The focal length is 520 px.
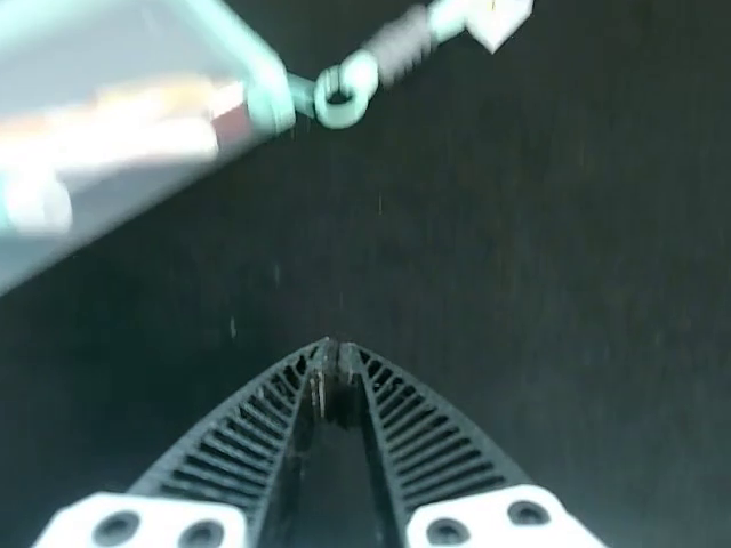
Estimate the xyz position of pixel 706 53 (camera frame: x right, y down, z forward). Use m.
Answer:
(0.154, -0.096, 0.230)

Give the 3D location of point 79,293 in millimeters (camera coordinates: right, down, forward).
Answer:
(-105, 10, 195)

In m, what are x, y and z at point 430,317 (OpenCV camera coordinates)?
(0.025, 0.018, 0.186)

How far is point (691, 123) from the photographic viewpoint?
21.5cm

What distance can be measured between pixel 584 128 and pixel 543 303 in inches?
3.19

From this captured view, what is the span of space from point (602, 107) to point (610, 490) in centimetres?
15.1

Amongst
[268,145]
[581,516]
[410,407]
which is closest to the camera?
[410,407]

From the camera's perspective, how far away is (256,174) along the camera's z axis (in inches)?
8.37

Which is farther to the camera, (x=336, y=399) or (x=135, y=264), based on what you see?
(x=135, y=264)

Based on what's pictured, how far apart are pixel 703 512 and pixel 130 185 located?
23.3cm

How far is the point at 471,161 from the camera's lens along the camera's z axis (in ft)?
0.693

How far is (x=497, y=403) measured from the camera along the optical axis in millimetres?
173

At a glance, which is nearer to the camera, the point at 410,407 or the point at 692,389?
the point at 410,407

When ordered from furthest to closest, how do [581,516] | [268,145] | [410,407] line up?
[268,145]
[581,516]
[410,407]

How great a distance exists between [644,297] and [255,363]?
141mm

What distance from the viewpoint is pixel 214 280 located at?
7.67 inches

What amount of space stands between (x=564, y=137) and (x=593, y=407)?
10.9cm

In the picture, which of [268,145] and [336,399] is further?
[268,145]

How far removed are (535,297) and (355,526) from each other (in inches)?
3.87

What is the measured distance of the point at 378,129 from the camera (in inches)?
8.64

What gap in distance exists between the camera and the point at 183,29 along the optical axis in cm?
24.4

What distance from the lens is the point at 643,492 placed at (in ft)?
0.529

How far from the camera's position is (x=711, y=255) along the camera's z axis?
0.192 metres
